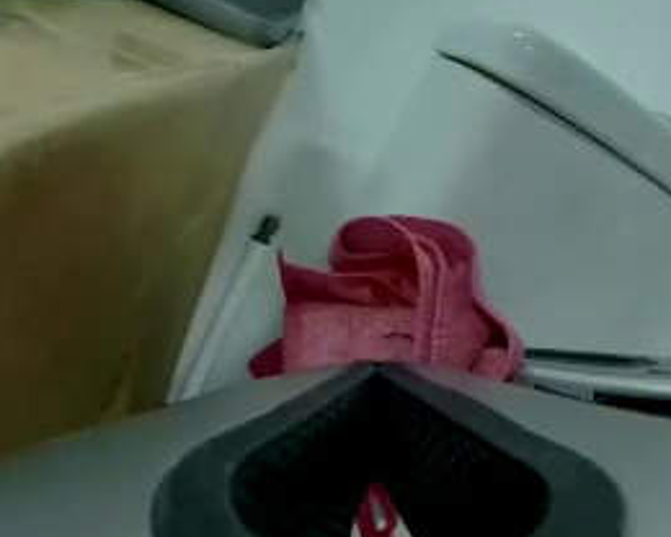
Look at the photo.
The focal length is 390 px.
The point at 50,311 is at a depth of 101 millimetres.
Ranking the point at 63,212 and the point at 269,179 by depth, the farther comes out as the point at 269,179.
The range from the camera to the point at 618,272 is 179 millimetres.
